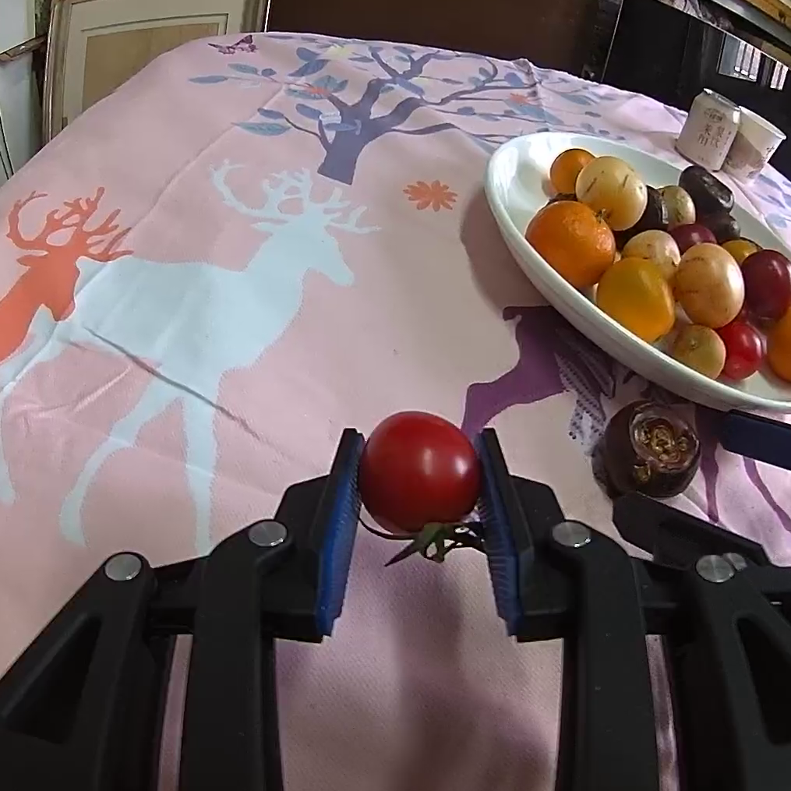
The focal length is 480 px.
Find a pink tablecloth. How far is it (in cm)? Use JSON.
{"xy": [192, 360], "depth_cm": 16.8}
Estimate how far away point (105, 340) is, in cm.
16.5
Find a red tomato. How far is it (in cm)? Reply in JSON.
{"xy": [419, 470], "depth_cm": 10.1}
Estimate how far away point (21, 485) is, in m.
0.112
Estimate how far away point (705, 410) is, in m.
0.202
